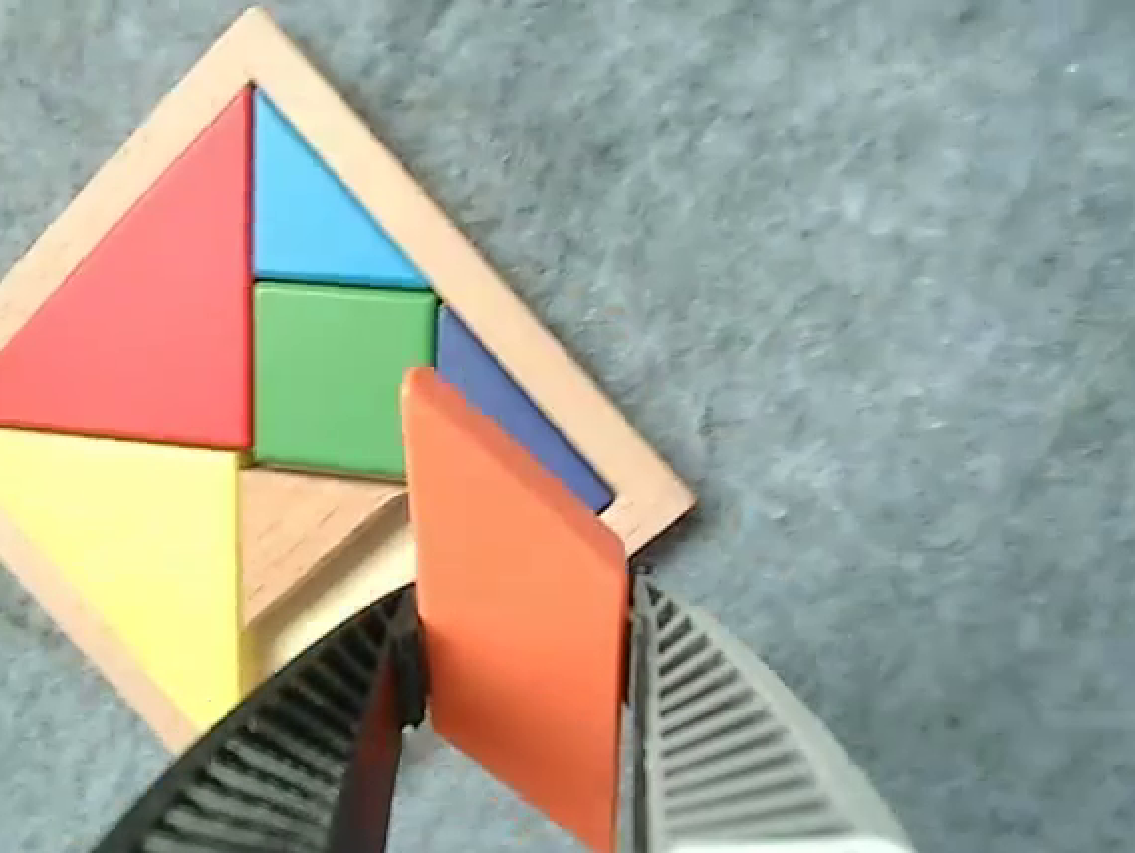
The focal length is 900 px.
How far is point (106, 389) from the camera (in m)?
0.177
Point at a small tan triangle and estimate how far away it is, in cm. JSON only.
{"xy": [295, 517], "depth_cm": 17.5}
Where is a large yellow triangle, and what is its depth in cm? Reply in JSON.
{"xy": [132, 519], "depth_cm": 18.1}
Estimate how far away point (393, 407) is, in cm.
16.7
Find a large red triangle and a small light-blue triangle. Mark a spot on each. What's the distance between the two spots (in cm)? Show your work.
Large red triangle: at (136, 349), depth ≈ 17.4 cm
Small light-blue triangle: at (313, 234), depth ≈ 16.4 cm
Offset in the image plane ≈ 4.1 cm
Depth offset = 17.4 - 16.4 = 1.0 cm
Total distance = √(offset in the image plane² + depth offset²) = √(4.1² + 1.0²) = 4.2 cm
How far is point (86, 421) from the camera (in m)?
0.179
